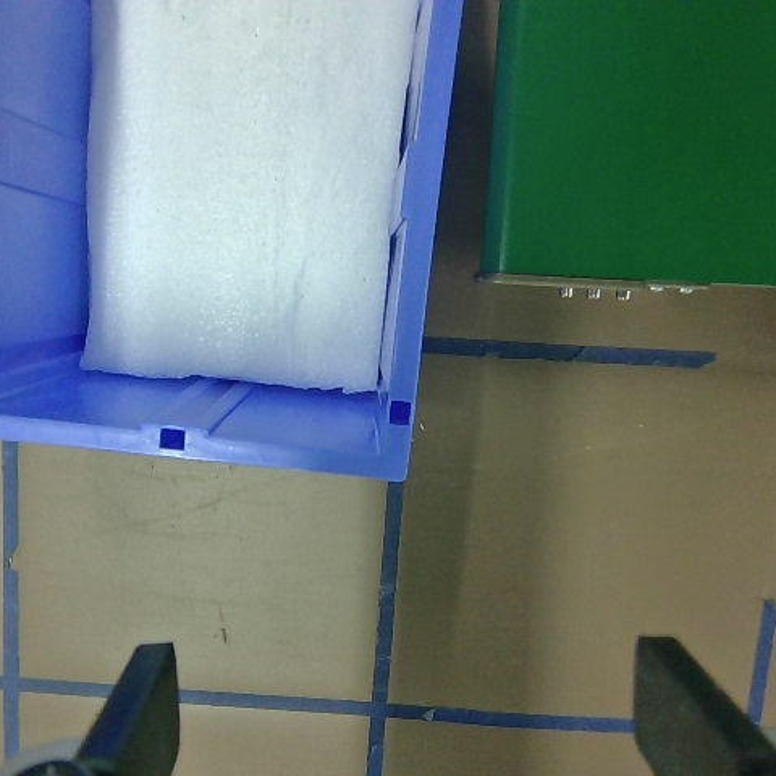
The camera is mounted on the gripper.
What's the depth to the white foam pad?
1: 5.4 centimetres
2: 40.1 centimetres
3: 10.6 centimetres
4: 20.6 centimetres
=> 2
